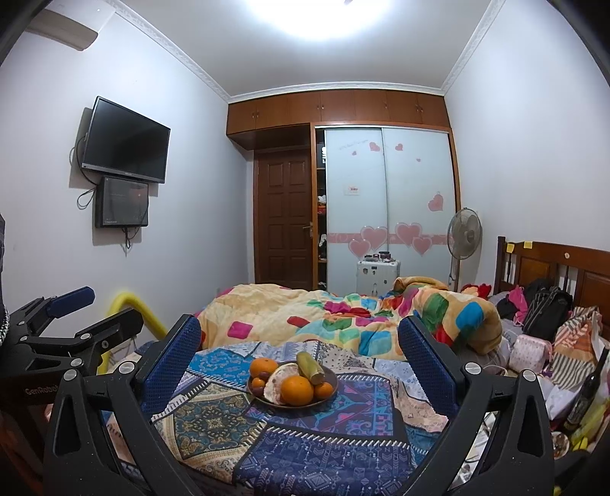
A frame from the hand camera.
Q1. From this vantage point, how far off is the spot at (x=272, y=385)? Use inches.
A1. I'd estimate 16.3 in.

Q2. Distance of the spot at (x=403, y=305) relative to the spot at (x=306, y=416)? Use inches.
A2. I get 32.9 in.

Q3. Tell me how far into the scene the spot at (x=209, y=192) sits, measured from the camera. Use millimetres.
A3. Roughly 2241 mm from the viewpoint.

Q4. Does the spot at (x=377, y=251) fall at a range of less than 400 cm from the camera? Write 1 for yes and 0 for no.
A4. 1

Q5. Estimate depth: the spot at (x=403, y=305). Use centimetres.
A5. The camera is 103.8 cm from the spot at (x=403, y=305).

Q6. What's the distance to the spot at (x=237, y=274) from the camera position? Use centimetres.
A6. The camera is 291.2 cm from the spot at (x=237, y=274).

